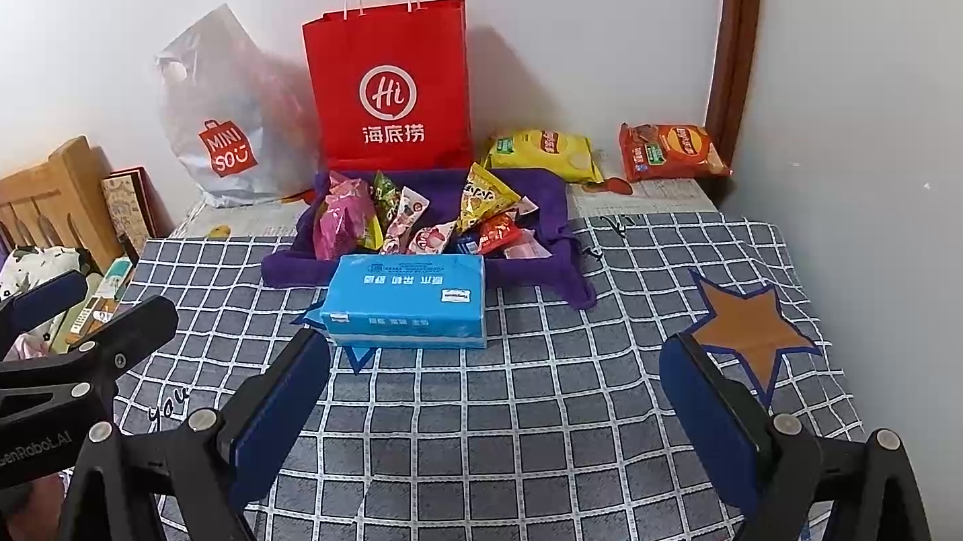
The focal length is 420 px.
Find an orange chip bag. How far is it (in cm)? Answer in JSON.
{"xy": [672, 150], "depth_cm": 65.8}
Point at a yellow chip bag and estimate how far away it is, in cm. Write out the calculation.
Location: (543, 154)
Edge pixels: (491, 144), (595, 163)
Size in pixels = √((595 - 491)² + (163 - 144)²) = 106 px
Actual size ≈ 16.8 cm
Distance from the camera = focal length × actual size / size in pixels = 420 × 16.8 / 106 = 66.6 cm
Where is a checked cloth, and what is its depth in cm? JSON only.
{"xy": [553, 433], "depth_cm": 31.2}
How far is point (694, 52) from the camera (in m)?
0.656
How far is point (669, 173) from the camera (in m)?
0.657
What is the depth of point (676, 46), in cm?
65.0
